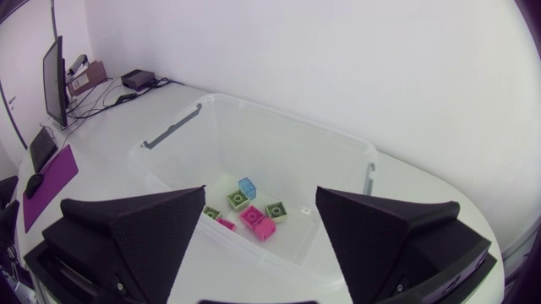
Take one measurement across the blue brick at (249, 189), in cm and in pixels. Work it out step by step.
Real size ≈ 4.1 cm
Opposite edges: (241, 179), (255, 197)
Size in the image = √((255 - 241)² + (197 - 179)²) = 23 px
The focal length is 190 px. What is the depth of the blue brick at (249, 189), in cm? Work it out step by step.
Distance = focal length · real size / size in the image = 190 · 4.1 / 23 = 33.9 cm
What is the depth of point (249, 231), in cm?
30.9
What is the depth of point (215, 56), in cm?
61.1
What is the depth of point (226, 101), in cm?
31.1
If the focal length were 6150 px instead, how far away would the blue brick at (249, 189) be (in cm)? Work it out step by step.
Distance = focal length · real size / size in the image = 6150 · 4.1 / 23 = 1096.3 cm
